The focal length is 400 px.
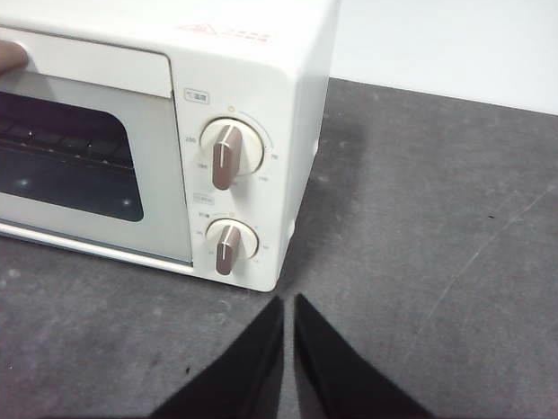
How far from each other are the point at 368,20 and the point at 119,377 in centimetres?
56.8

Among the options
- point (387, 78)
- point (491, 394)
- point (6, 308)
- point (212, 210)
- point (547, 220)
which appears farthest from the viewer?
point (387, 78)

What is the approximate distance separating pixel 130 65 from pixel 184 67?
0.097ft

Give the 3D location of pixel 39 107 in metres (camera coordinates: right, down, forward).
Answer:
(-0.143, -0.061, 0.247)

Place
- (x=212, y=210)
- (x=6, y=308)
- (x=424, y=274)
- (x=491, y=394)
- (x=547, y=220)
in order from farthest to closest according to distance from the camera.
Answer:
(x=547, y=220)
(x=424, y=274)
(x=6, y=308)
(x=491, y=394)
(x=212, y=210)

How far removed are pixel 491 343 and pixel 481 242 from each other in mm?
120

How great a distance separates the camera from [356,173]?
481 millimetres

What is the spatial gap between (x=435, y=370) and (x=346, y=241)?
139 mm

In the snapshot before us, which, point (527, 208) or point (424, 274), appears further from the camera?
point (527, 208)

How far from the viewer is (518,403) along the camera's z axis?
0.942ft

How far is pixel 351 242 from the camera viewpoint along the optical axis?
0.395 metres

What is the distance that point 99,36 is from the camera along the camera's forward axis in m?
0.202

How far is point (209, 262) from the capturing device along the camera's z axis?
29.9 centimetres

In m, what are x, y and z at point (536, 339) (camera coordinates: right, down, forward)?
(0.211, 0.106, 0.328)

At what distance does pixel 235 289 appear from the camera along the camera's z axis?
1.126ft

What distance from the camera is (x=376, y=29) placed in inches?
24.07

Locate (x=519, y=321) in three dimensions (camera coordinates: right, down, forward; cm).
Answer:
(20.3, 9.5, 34.0)

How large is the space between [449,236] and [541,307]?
0.328ft

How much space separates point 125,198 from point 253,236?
94mm

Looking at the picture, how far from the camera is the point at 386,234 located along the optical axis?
0.408m

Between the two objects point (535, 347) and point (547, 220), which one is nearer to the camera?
point (535, 347)

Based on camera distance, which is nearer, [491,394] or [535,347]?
[491,394]

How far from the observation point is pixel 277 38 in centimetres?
21.1
